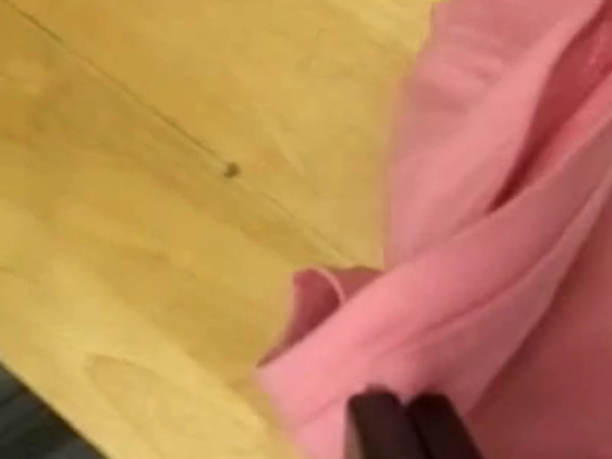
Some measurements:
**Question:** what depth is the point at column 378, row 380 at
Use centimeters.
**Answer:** 16.8 cm.

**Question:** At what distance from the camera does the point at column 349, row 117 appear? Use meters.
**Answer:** 0.394 m.

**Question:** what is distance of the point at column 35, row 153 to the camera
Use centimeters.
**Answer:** 47.0 cm.

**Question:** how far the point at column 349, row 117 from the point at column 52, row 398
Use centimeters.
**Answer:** 20.2 cm.

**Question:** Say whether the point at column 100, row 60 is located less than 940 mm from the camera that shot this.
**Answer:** Yes.

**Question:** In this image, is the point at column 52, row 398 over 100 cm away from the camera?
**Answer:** No.

